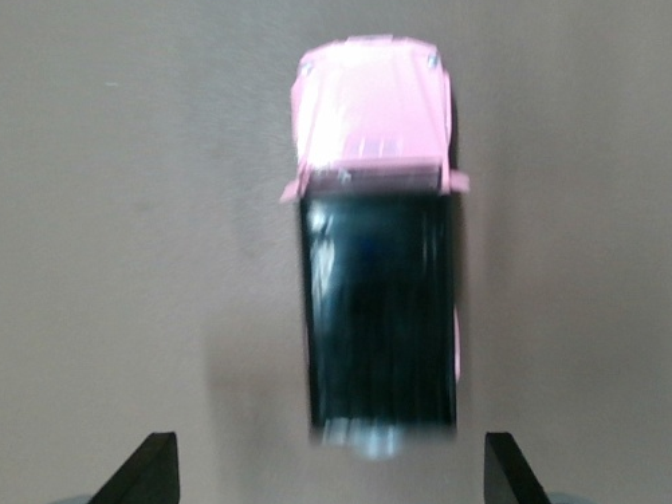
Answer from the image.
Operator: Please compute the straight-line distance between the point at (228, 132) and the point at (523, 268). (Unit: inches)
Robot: 5.1 inches
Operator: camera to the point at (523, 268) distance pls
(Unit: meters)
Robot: 0.205 meters
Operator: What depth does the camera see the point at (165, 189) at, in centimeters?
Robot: 20.9 centimeters
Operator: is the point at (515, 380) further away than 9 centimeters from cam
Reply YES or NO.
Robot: YES
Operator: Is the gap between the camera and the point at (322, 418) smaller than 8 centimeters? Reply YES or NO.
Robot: NO
